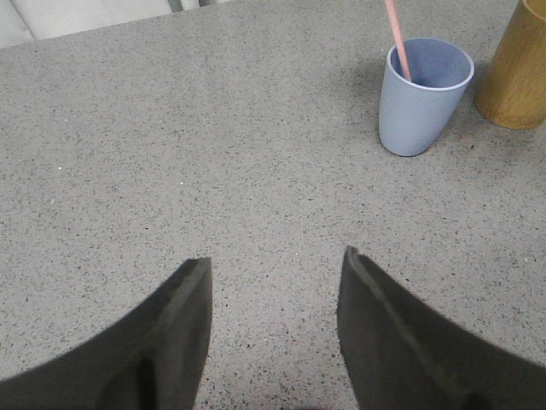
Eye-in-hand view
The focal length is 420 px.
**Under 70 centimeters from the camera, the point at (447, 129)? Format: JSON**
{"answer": true}

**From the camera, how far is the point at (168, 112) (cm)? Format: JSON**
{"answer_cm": 50.7}

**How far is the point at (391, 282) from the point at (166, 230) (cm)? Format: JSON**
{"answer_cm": 33.7}

